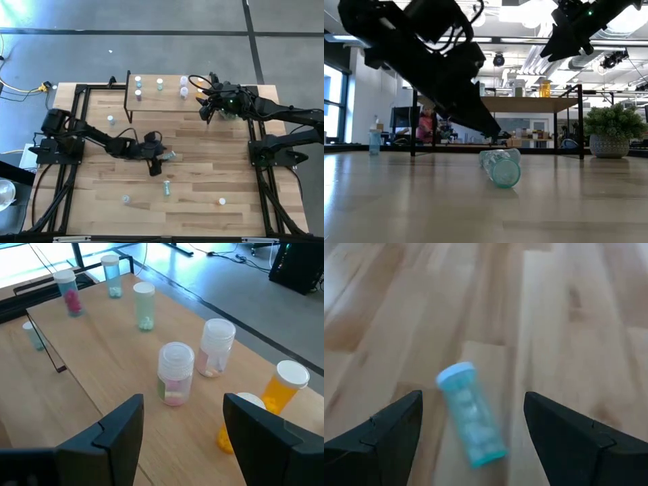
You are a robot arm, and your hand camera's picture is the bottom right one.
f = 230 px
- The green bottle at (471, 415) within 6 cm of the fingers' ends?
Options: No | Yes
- Yes
